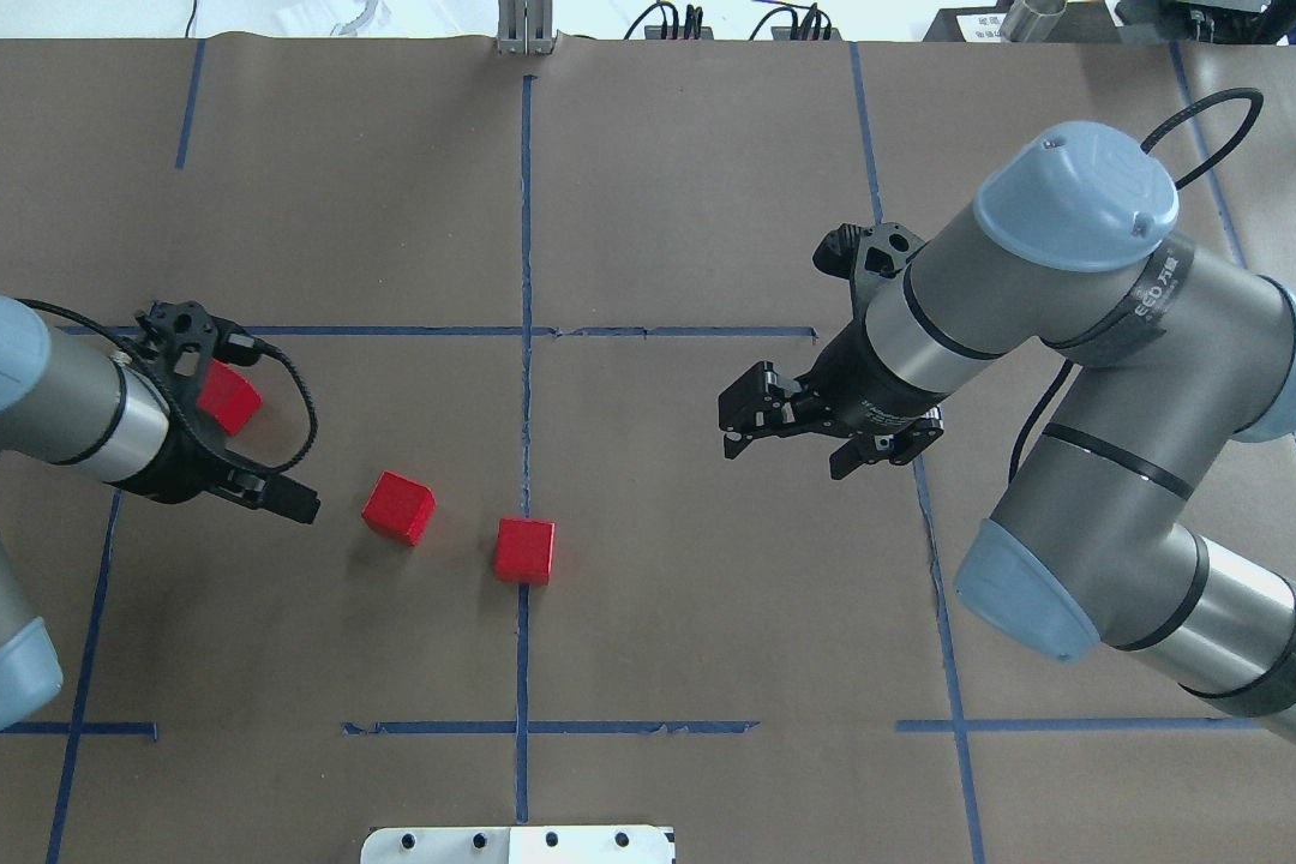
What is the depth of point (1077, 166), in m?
0.38
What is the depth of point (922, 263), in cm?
46.5
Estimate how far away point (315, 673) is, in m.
0.77
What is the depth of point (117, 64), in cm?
102.3
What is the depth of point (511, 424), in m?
0.86
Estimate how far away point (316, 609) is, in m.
0.79
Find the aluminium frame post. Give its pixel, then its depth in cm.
(522, 27), 99.2 cm
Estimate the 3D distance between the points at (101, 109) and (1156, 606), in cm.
111.3
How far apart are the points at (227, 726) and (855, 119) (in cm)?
94.6
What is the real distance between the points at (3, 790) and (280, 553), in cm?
30.2
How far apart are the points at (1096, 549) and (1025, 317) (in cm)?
12.2
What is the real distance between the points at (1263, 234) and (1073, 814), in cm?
68.6
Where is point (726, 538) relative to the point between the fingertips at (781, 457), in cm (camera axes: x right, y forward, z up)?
-1.1, 15.2, -8.3
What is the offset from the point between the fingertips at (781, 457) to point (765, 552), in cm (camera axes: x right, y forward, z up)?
2.6, 14.9, -9.7
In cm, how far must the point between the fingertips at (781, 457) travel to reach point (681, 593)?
19.5
